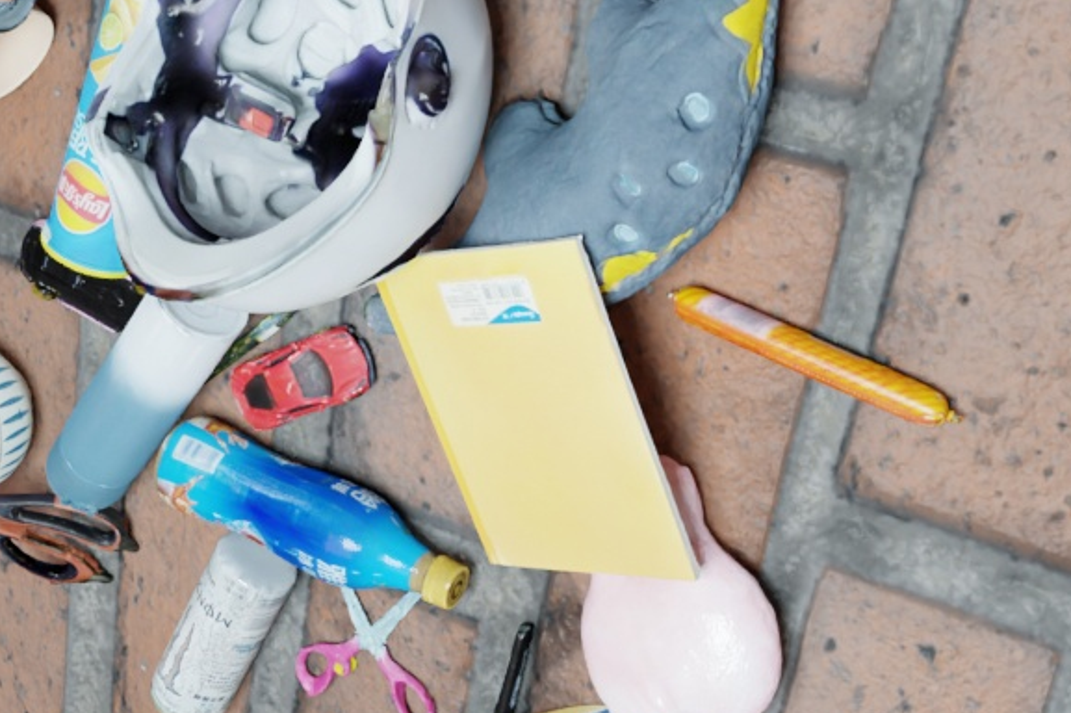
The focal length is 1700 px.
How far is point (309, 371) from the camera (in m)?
1.067
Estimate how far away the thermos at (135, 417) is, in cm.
113.0
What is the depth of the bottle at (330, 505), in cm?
108.9
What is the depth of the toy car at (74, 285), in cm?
115.6
